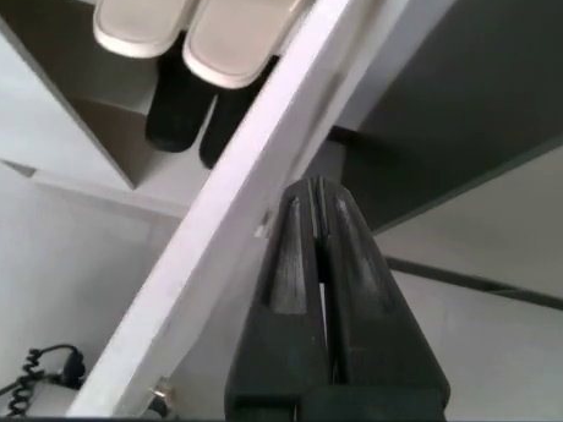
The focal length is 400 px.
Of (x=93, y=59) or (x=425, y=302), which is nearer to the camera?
(x=93, y=59)

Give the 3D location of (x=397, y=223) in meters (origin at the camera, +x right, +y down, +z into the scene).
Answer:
(0.179, 0.019, 0.620)

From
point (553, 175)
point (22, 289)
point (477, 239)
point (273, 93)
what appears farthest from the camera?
point (22, 289)

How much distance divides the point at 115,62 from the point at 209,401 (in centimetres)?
77.5

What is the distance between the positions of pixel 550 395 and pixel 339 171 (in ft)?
2.767

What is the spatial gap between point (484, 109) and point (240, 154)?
0.377 m

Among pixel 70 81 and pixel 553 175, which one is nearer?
pixel 553 175

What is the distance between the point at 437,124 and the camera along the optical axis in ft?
1.758

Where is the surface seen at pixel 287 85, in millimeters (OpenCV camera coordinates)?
(2, -47, 151)

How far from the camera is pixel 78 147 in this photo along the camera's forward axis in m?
0.626

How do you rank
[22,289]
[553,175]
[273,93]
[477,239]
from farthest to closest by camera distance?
[22,289] → [477,239] → [553,175] → [273,93]

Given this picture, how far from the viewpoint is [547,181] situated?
1.278 ft

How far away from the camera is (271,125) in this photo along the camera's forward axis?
0.478 ft

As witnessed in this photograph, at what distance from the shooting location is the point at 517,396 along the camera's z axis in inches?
41.95

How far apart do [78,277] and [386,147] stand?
0.770 meters

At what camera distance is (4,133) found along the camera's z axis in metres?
0.637

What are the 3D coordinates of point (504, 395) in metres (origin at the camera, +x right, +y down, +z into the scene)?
(0.600, 0.497, 1.061)

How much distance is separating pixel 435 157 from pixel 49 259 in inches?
35.35

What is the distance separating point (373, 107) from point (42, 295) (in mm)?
889

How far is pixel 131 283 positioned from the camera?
0.981m

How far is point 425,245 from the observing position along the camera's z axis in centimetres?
71.9

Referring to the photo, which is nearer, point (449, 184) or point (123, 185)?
point (449, 184)

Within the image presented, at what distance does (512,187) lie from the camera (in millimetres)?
420
